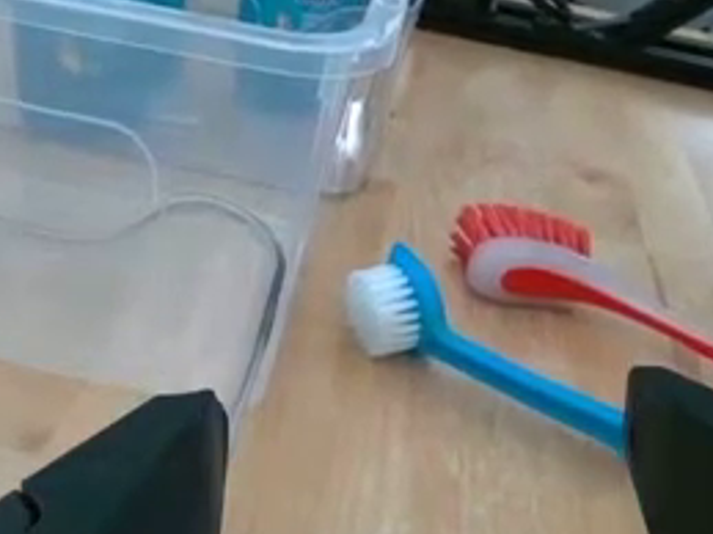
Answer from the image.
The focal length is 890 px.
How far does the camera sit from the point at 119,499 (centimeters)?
7.3
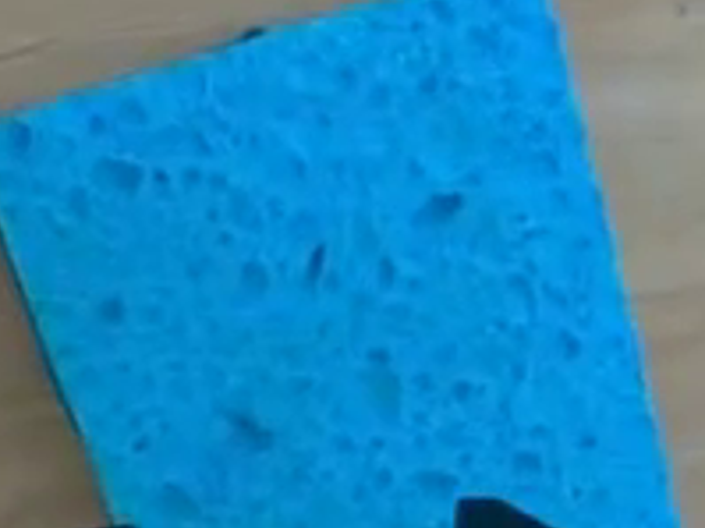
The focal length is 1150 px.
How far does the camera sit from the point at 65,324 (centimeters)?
11.6
